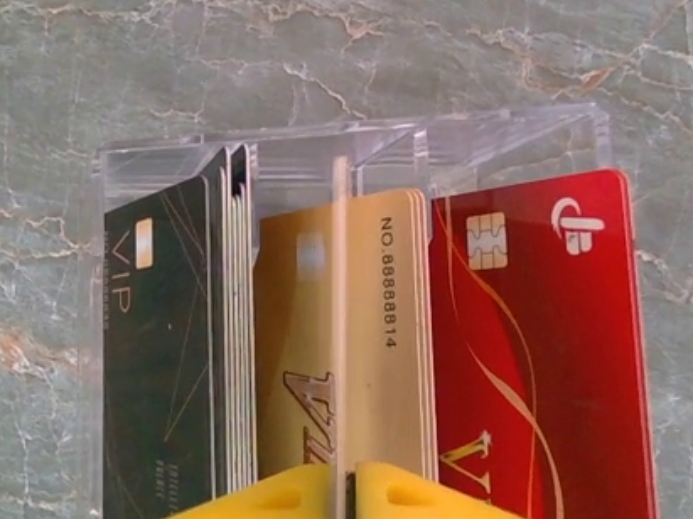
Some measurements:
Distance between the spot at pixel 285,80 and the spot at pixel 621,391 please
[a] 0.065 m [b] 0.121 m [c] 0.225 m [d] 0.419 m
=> b
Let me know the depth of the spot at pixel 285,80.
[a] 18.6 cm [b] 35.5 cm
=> a
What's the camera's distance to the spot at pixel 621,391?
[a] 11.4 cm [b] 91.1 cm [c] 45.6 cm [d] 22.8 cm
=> a
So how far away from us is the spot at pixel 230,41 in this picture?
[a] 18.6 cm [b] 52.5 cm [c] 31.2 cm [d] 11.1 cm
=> a
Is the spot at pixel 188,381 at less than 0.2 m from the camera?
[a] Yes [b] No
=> a
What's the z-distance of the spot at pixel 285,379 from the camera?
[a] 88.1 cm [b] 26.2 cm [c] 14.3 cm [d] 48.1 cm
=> c
